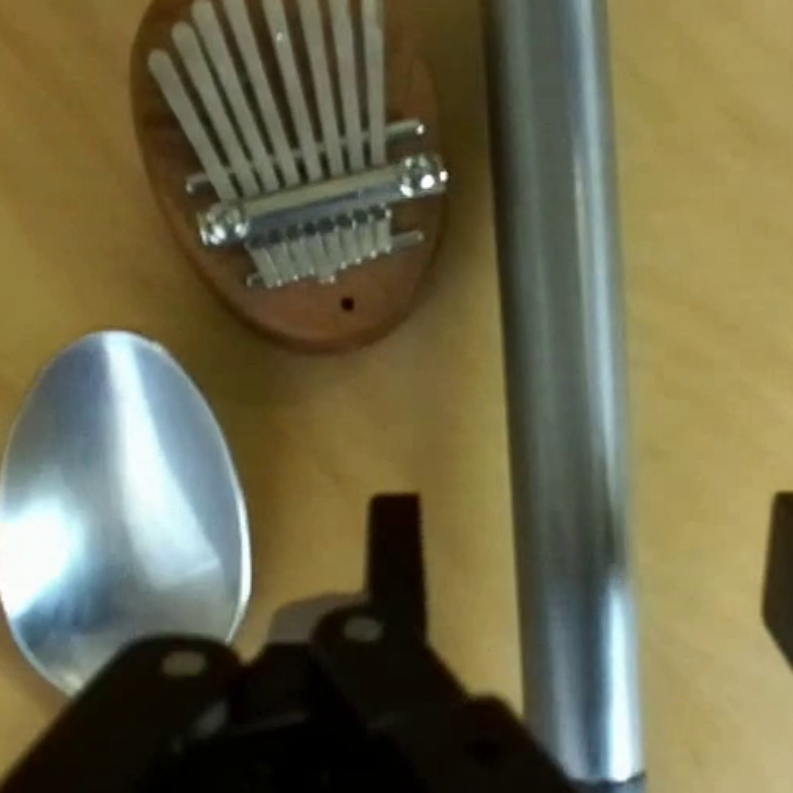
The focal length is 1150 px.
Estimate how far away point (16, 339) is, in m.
0.20
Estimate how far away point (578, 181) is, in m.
0.18
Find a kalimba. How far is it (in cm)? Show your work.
Location: (291, 147)
Opposite edges: (150, 179), (436, 111)
Apparent span = sqrt((436 - 150)^2 + (179 - 111)^2) = 294 px
Real span: about 5.0 cm
Distance from the camera = focal length * real span / apparent span = 1150 * 5.0 / 294 = 19.6 cm
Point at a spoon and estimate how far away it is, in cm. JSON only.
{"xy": [118, 505], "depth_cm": 19.1}
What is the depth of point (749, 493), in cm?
21.1
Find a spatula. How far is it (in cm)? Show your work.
Location: (562, 287)
Opposite edges: (503, 334), (624, 327)
Apparent span = sqrt((624 - 503)^2 + (334 - 327)^2) = 121 px
Real span: about 1.9 cm
Distance from the camera = focal length * real span / apparent span = 1150 * 1.9 / 121 = 18.1 cm
